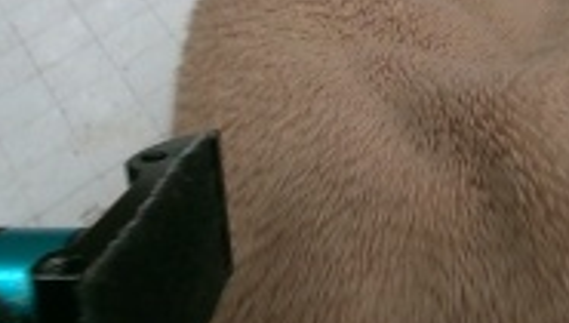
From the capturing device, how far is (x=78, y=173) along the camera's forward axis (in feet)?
0.773

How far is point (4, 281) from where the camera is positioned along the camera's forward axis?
0.264 feet

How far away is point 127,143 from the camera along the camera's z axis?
237 millimetres

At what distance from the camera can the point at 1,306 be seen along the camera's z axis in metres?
0.079

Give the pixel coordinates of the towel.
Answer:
(475,158)

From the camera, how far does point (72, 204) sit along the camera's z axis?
0.229m

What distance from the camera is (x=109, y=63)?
0.259 meters
